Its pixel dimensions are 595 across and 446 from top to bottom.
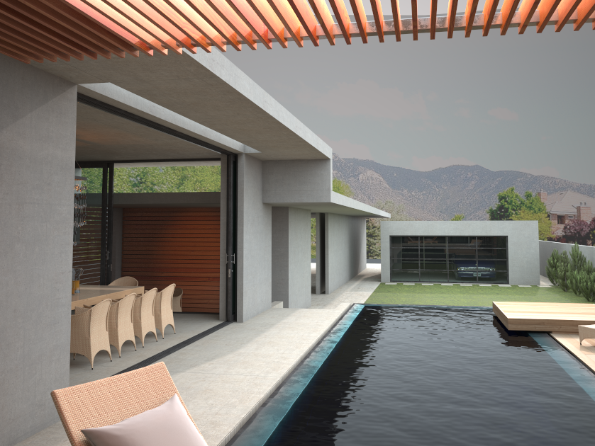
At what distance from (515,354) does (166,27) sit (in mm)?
7370

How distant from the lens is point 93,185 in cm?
1363

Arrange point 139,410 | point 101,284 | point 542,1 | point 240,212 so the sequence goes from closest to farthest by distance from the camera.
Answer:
1. point 139,410
2. point 542,1
3. point 240,212
4. point 101,284

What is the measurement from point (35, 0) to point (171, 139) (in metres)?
6.86

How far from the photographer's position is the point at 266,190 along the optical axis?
44.4 feet

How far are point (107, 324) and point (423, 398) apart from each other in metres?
4.25

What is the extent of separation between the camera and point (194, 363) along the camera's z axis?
8555 mm

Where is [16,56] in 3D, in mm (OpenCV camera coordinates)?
(-2071, -1230, 4524)

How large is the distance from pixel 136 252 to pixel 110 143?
7145 mm

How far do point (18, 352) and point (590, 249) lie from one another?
2183 cm

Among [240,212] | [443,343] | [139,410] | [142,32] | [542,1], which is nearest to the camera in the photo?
[139,410]

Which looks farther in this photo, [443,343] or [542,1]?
[443,343]

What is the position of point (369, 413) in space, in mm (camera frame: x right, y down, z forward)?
(706, 1872, 6348)

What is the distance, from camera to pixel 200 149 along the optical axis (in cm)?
1153

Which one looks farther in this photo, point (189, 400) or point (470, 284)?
point (470, 284)

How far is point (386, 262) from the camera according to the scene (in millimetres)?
28651

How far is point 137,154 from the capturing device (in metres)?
12.4

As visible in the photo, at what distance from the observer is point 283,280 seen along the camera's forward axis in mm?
16257

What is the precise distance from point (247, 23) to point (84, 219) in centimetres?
1089

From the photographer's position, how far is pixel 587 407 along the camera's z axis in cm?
656

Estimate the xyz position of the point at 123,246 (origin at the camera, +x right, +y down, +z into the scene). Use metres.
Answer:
(-4.86, 0.65, 17.48)

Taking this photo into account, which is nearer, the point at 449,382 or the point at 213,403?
the point at 213,403

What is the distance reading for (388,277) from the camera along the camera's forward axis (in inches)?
1127
